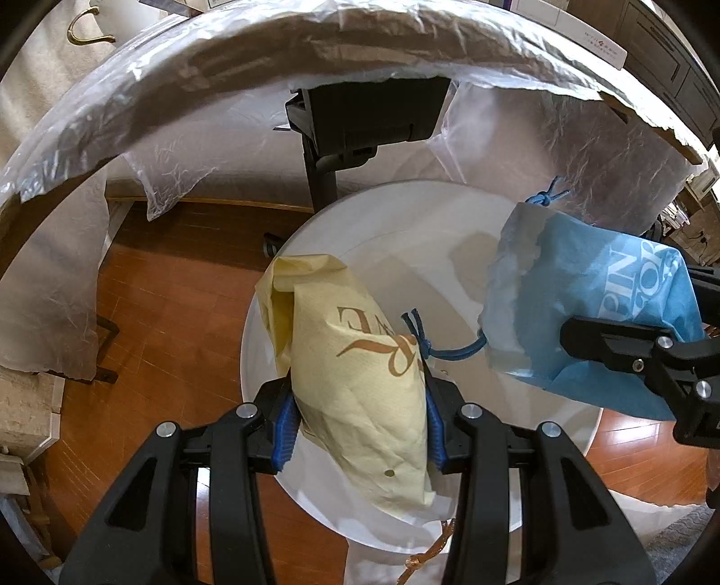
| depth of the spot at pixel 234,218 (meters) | 1.032 |
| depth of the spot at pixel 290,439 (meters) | 0.078 |
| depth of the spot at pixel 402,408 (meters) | 0.076 |
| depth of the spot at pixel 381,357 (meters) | 0.080 |
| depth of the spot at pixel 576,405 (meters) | 0.151 |
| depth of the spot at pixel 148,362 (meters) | 0.814 |
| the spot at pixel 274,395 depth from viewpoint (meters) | 0.088 |
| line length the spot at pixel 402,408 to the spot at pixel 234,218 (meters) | 1.141 |
